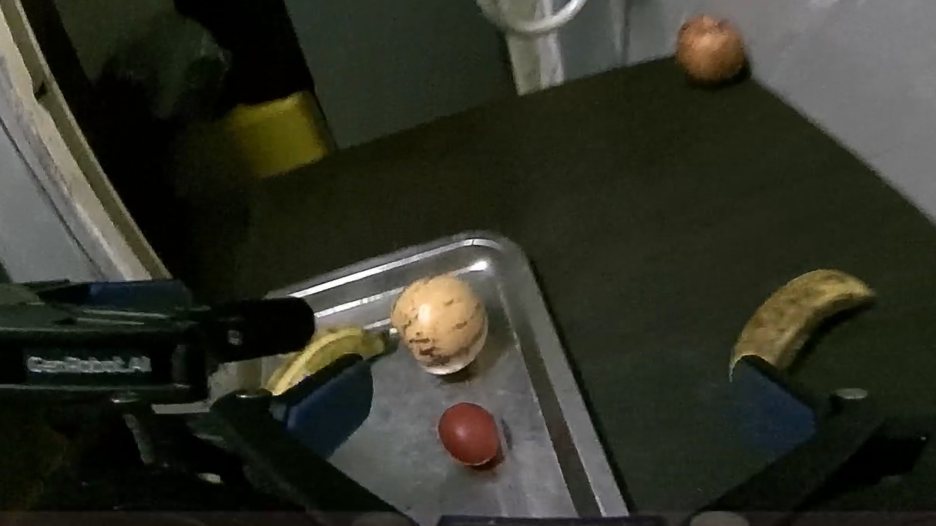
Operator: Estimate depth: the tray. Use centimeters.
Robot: Roughly 30.8 centimetres.
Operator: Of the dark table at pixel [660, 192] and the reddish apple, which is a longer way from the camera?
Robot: The reddish apple.
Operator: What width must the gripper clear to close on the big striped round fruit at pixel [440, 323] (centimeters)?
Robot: Roughly 5.3 centimetres.
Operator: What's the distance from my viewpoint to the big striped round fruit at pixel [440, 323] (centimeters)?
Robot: Roughly 29.0 centimetres.
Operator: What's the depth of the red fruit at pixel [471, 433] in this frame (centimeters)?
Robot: Roughly 26.3 centimetres.
